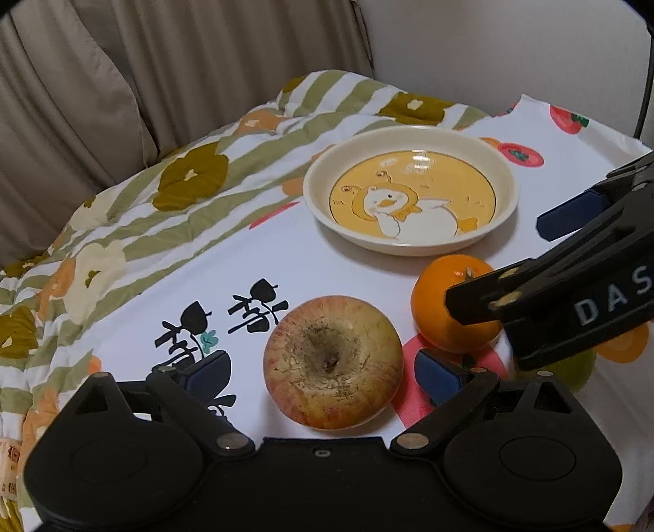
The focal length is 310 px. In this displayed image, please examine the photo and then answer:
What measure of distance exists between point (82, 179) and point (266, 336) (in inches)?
48.14

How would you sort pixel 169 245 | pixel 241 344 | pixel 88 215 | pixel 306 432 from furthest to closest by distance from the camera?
pixel 88 215 > pixel 169 245 > pixel 241 344 > pixel 306 432

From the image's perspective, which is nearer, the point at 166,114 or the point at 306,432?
the point at 306,432

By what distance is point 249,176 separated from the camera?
2.369 ft

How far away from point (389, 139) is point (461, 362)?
10.25 inches

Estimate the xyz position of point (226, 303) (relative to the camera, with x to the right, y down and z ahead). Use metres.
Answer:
(-0.082, 0.016, 0.251)

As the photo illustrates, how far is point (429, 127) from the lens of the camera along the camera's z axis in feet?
0.981

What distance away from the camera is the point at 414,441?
0.060 metres

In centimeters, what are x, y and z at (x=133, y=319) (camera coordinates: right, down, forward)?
(-19.4, 3.6, 26.9)

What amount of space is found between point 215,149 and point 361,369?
33.05 inches

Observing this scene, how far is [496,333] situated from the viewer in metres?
0.156

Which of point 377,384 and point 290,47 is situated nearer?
point 377,384

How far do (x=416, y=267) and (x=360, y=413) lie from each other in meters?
0.134

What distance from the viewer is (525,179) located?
264mm

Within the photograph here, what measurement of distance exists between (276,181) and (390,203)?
484 millimetres

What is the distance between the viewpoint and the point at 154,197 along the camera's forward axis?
794 mm

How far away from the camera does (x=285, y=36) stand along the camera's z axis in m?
0.970

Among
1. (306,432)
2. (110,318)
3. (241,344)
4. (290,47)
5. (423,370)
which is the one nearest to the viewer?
(423,370)

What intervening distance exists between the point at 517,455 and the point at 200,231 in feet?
2.338

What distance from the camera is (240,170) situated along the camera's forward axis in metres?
0.727

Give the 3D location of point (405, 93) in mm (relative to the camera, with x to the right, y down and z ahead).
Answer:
(270, -624, 829)

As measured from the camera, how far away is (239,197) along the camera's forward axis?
0.683 meters

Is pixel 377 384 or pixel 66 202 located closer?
pixel 377 384
